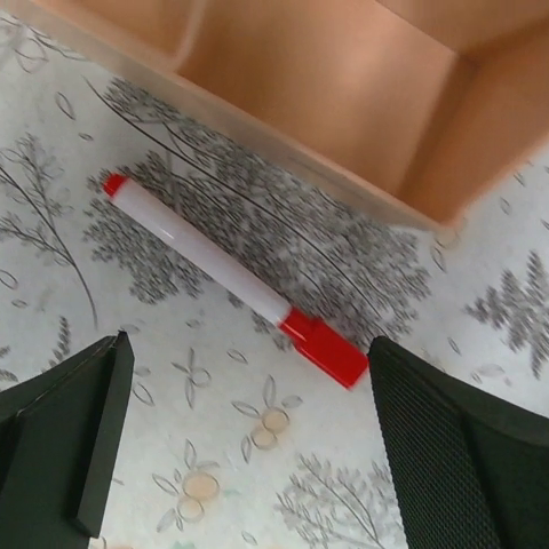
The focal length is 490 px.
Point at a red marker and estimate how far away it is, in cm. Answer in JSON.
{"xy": [321, 345], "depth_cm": 16.4}
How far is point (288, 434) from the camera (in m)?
0.179
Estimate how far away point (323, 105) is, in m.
0.161
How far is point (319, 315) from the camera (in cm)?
17.4
